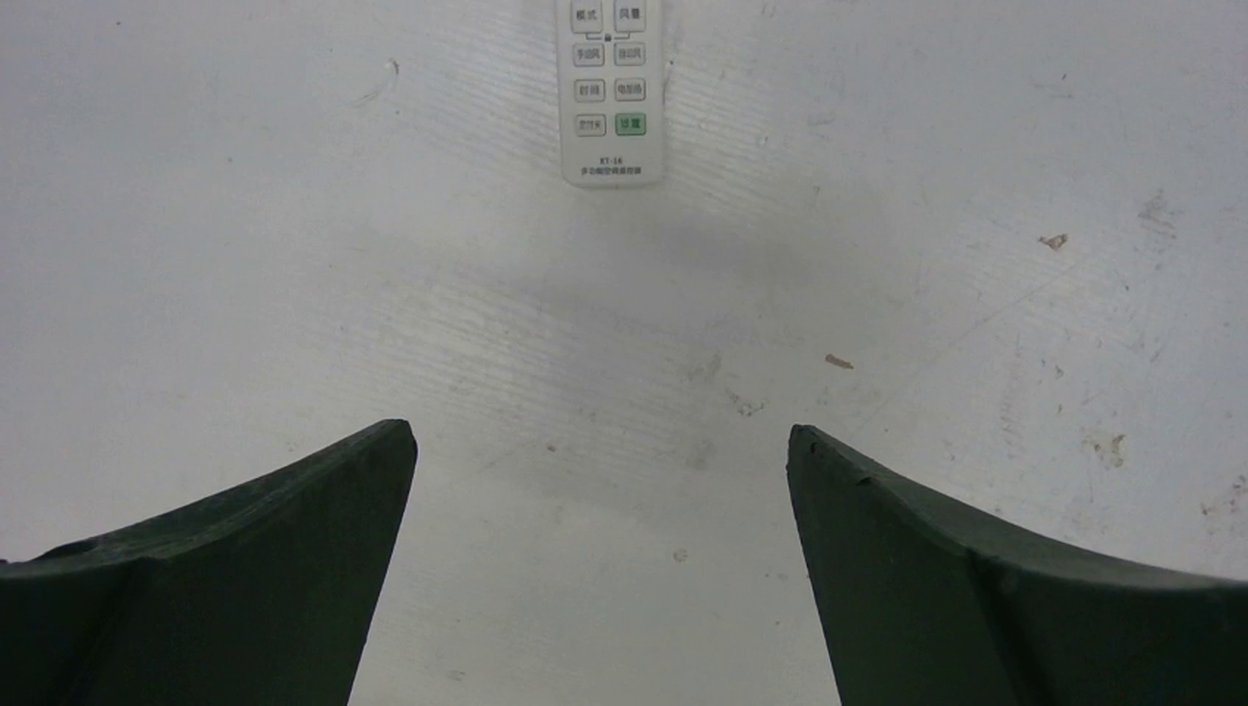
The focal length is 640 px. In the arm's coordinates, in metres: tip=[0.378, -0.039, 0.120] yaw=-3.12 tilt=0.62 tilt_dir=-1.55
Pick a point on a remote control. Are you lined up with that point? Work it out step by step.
Remote control: at (608, 30)
Where the gripper would land if lowered straight down: (610, 329)
Gap right in the picture ≈ 0.000 m
Gap up in the picture ≈ 0.105 m
Picture right, in the arm's axes = (cos(yaw), sin(yaw)) = (cos(-3.12), sin(-3.12)) = (-1.000, -0.022)
Picture up, in the arm's axes = (-sin(yaw), cos(yaw)) = (0.022, -1.000)
Move = gap right · picture right + gap up · picture up = 0.000 · (-1.000, -0.022) + 0.105 · (0.022, -1.000) = (0.002, -0.105) m
New position = tip + move = (0.378, -0.039) + (0.002, -0.105) = (0.380, -0.144) m
Distance to move = √(0.002² + (-0.105)²) = 0.105 m
Lined up (within 0.02 m)? 0.105 ≥ 0.02, so no
